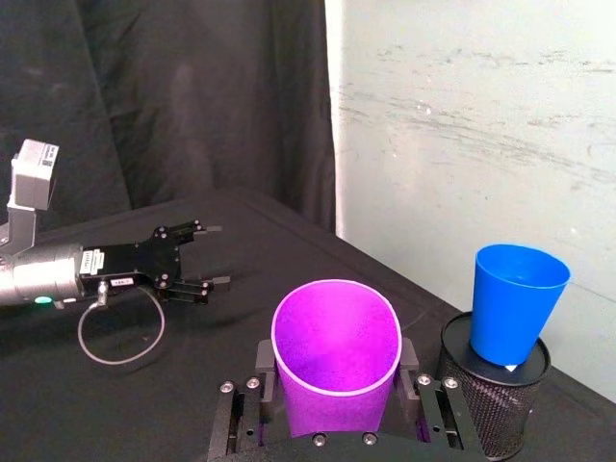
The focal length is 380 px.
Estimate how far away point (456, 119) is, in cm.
72.2
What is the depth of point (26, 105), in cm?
64.1
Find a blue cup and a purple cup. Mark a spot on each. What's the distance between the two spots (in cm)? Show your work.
Blue cup: at (505, 322), depth ≈ 27.3 cm
Purple cup: at (337, 337), depth ≈ 17.5 cm
Gap in the image plane ≈ 13.1 cm
Depth gap = 27.3 - 17.5 = 9.8 cm
Distance = √(gap in the image plane² + depth gap²) = √(13.1² + 9.8²) = 16.4 cm
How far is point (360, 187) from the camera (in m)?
1.026
